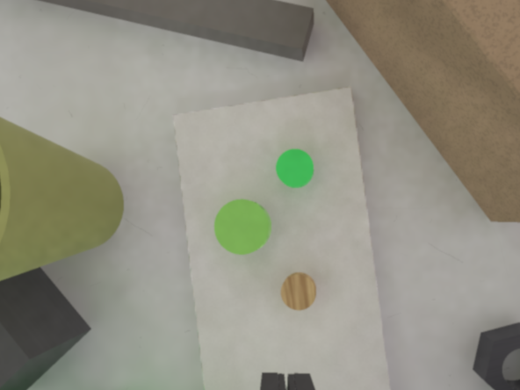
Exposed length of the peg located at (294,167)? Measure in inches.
0.5

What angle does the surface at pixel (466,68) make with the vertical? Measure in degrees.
0

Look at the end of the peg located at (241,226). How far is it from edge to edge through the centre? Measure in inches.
1.1

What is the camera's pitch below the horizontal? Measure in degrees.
82

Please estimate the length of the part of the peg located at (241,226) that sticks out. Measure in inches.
0.5

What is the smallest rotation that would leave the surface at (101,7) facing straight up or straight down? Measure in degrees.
89

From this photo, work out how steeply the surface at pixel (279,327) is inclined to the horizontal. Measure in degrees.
0

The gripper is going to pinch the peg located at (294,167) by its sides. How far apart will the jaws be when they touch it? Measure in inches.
0.7

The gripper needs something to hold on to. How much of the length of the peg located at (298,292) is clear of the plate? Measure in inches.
0.4

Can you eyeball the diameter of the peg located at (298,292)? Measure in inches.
0.7

